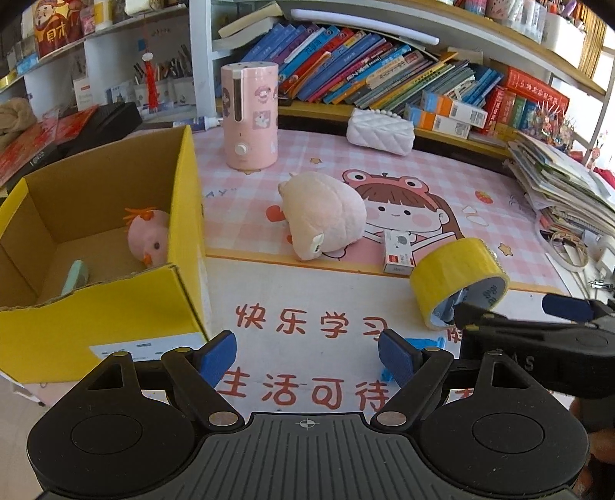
**open gripper how much for the pink plush?
A: 37 mm
B: 18 mm
C: 159 mm
D: 77 mm**
D: 77 mm

**camera to the pink canister distance pls
A: 187 mm
B: 347 mm**
B: 347 mm

**Say how far the pink canister at (250, 115) is from the small white-red carton at (398, 252).
A: 125 mm
B: 264 mm**
B: 264 mm

**Which is nearer to us in this shot, the small white-red carton or the white quilted case?
A: the white quilted case
B: the small white-red carton**
B: the small white-red carton

**What is the depth value of the small pink chick toy?
A: 444 mm
B: 240 mm**
B: 240 mm

